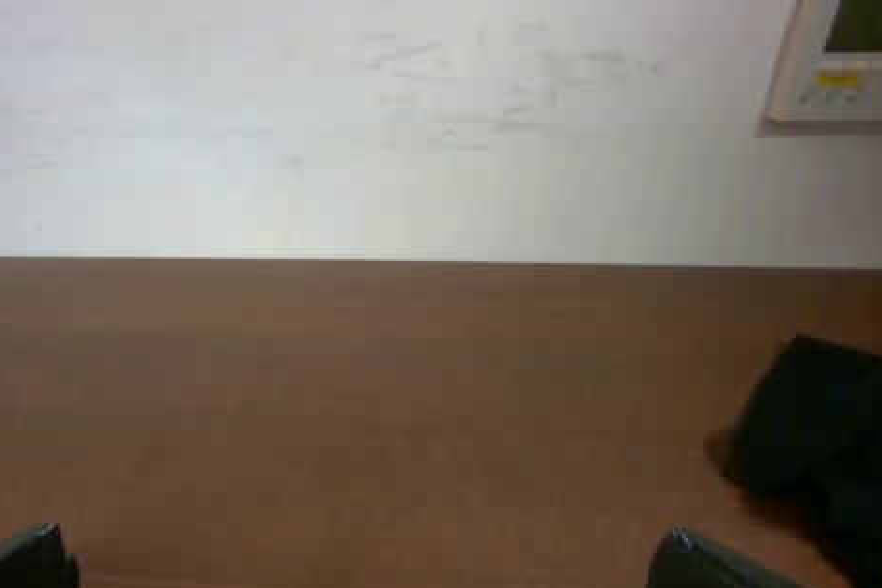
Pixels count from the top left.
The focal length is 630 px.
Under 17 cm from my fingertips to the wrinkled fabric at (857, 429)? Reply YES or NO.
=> NO.
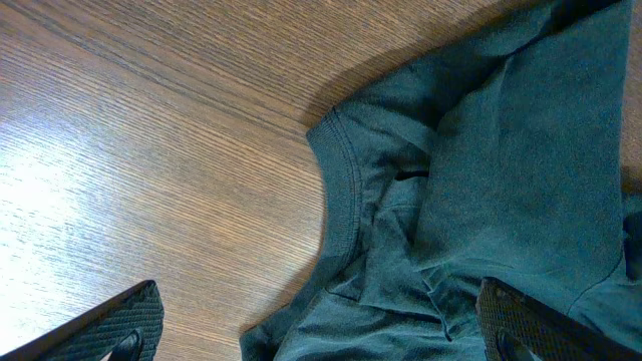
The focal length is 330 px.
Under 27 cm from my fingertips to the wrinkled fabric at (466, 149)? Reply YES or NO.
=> YES.
